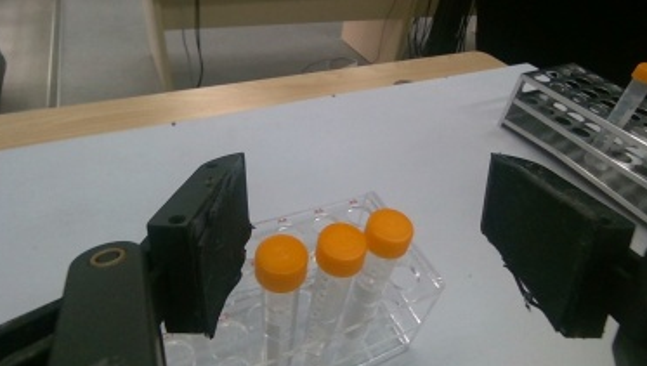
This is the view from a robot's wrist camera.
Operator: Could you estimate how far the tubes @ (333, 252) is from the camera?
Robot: 15.2 cm from the camera.
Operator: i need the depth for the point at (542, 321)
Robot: Around 27.7 cm.
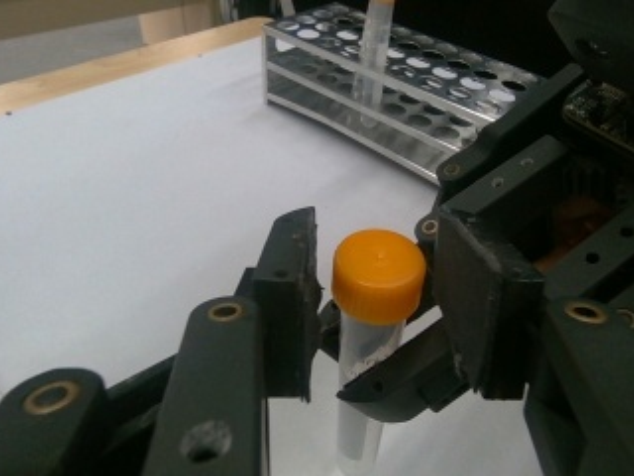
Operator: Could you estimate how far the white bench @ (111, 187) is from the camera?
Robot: 31.1 cm from the camera.
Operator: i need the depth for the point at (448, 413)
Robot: Around 20.7 cm.
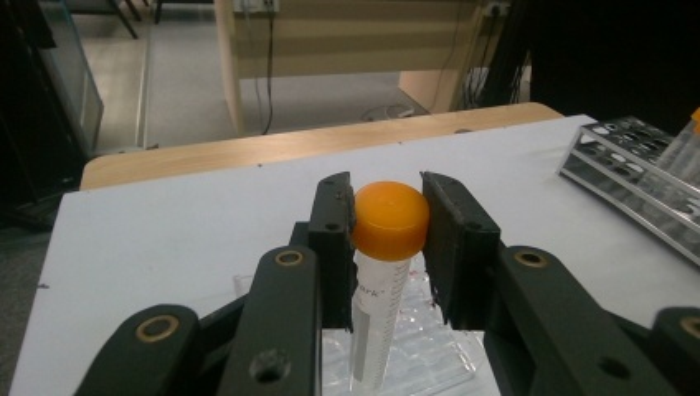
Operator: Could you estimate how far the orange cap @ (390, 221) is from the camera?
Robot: 9.1 cm from the camera.
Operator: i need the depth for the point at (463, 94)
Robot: Around 187.4 cm.
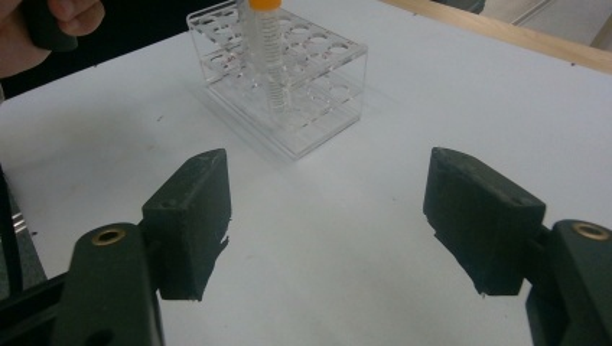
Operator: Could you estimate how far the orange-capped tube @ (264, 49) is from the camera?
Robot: 22.3 cm from the camera.
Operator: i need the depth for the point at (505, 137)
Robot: Around 27.2 cm.
